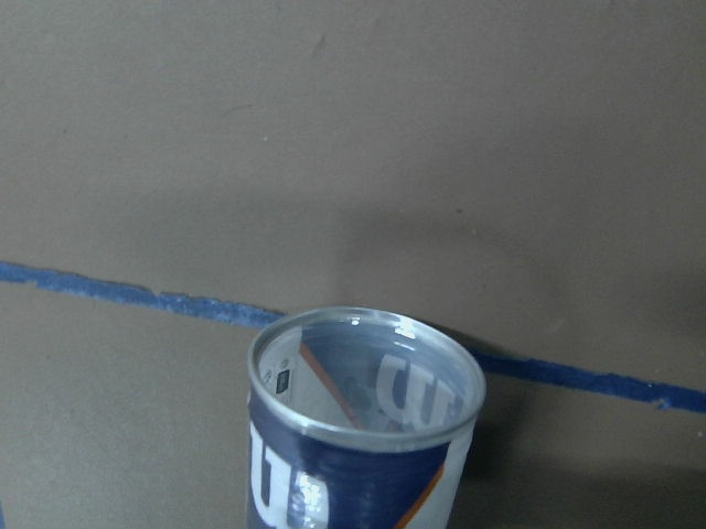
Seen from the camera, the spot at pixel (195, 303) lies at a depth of 8 inches.
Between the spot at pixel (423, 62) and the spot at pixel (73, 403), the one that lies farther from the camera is the spot at pixel (73, 403).
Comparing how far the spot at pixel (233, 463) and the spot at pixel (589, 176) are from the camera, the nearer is the spot at pixel (589, 176).
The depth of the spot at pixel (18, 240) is 9 inches.
